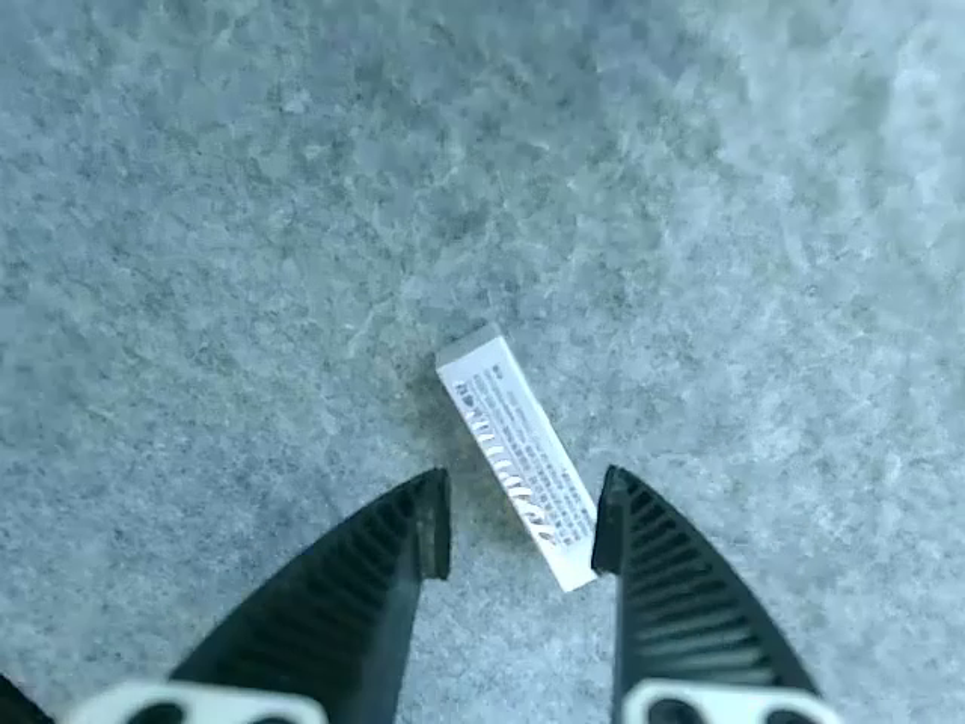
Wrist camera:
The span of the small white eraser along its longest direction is 61 millimeters.
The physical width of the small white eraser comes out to 15 millimeters.
